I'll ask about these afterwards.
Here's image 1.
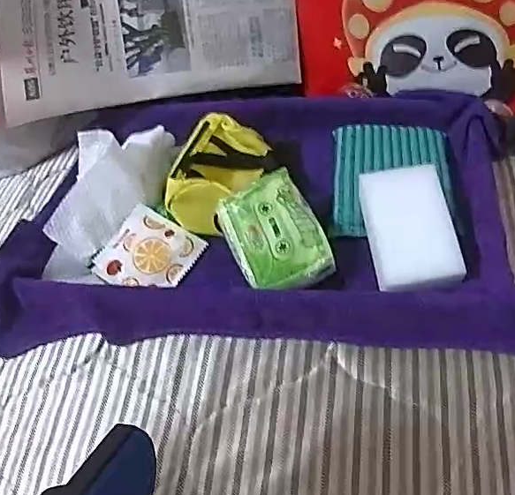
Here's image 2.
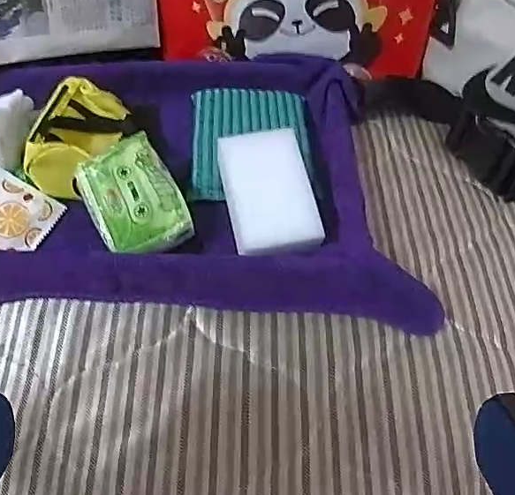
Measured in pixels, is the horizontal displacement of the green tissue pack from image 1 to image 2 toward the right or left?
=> left
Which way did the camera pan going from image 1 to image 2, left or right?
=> right
